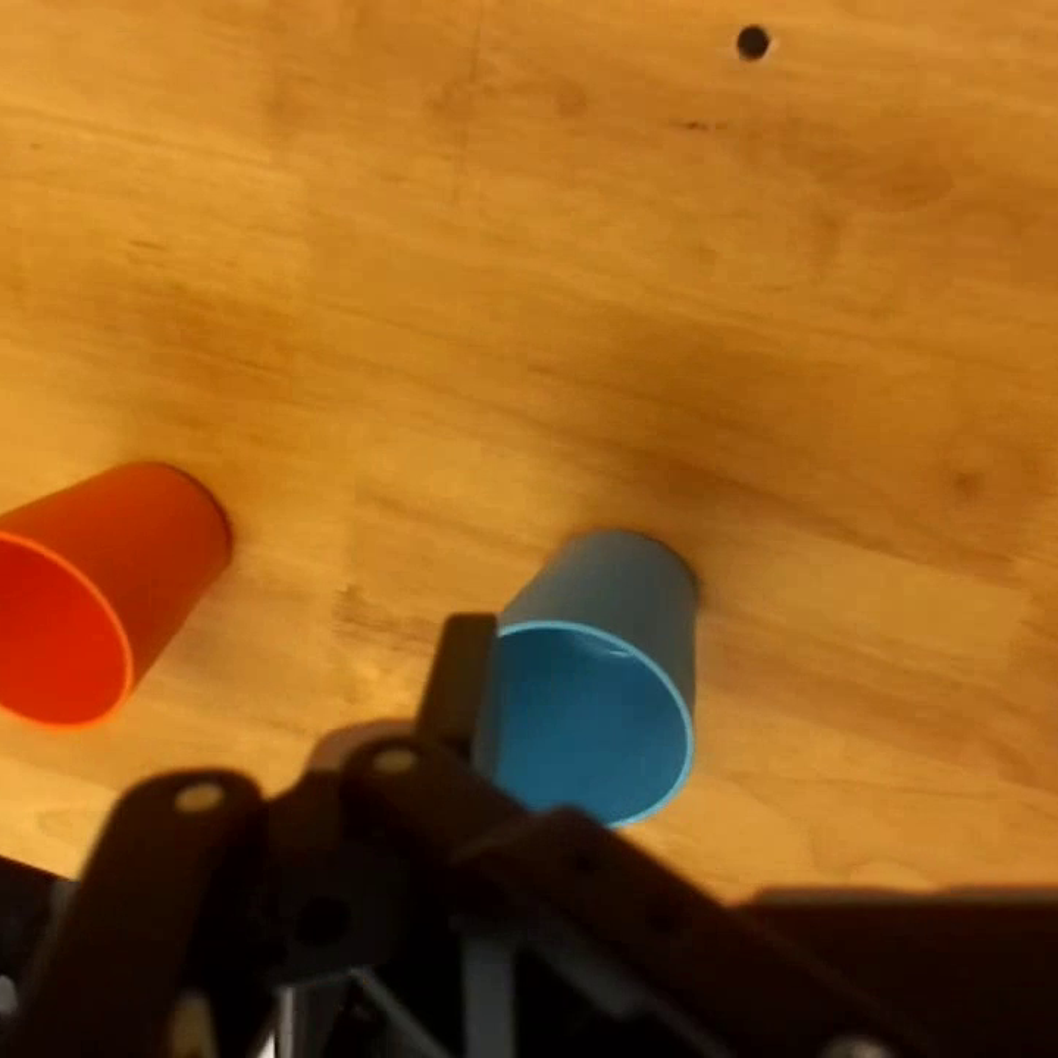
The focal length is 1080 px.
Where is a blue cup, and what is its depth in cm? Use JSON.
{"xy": [588, 612], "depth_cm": 30.2}
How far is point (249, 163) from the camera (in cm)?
35.7
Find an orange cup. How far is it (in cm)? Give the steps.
Location: (46, 629)
Edge pixels: (44, 497), (129, 693)
Size in the image = √((129 - 44)² + (693 - 497)²) = 214 px
True size ≈ 7.3 cm
Distance = focal length · true size / size in the image = 1080 · 7.3 / 214 = 36.8 cm
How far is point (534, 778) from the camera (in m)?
0.337
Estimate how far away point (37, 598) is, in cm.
40.7
